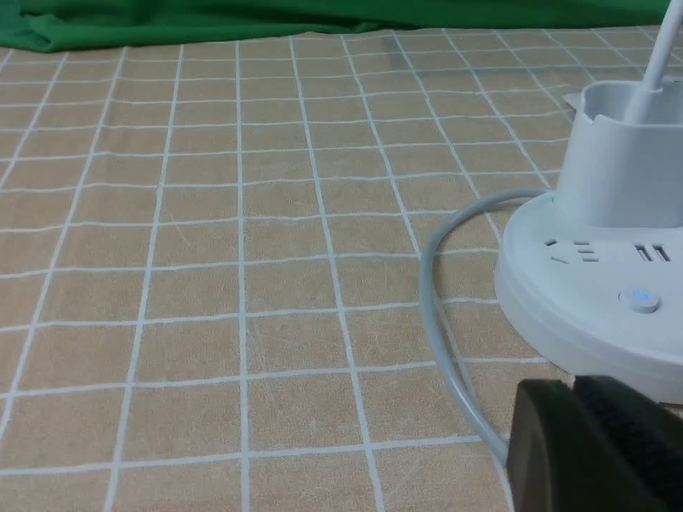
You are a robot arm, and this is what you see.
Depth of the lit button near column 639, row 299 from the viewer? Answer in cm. about 27.9 cm
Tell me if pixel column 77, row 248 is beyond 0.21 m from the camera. yep
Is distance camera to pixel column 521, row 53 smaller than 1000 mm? yep
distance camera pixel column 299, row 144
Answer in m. about 0.452 m
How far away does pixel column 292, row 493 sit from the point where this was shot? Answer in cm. about 24.1 cm
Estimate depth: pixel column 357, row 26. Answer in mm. about 629 mm
